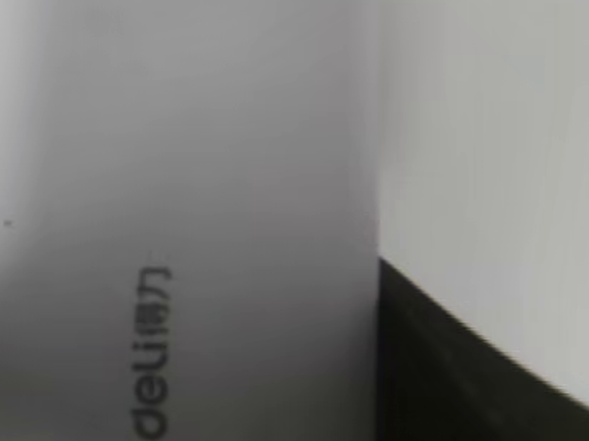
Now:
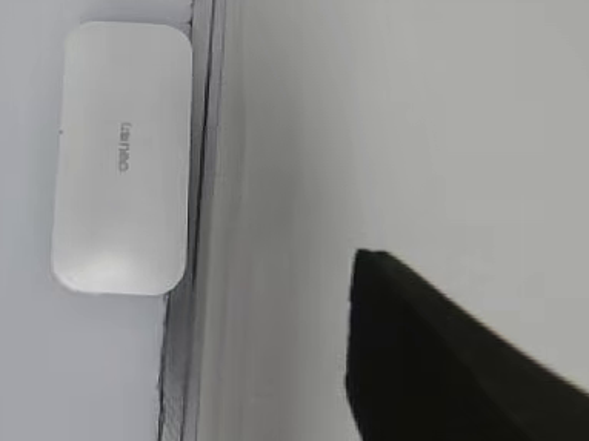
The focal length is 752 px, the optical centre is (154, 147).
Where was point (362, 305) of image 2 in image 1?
on the gripper
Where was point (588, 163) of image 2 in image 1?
out of view
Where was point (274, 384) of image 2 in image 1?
out of view
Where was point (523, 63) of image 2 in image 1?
out of view
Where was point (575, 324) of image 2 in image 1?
out of view
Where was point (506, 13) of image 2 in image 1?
out of view
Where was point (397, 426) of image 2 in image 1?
on the gripper
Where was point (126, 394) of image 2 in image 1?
out of view
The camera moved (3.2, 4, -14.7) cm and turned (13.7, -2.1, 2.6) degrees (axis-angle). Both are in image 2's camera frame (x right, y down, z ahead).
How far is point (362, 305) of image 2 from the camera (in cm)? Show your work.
Match in image 1: it moves with the camera, so can't triangulate
Depth by eye ≈ 11.3 cm
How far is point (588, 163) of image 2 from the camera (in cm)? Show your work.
Match in image 1: out of view, so can't triangulate
Depth by eye ≈ 39.0 cm
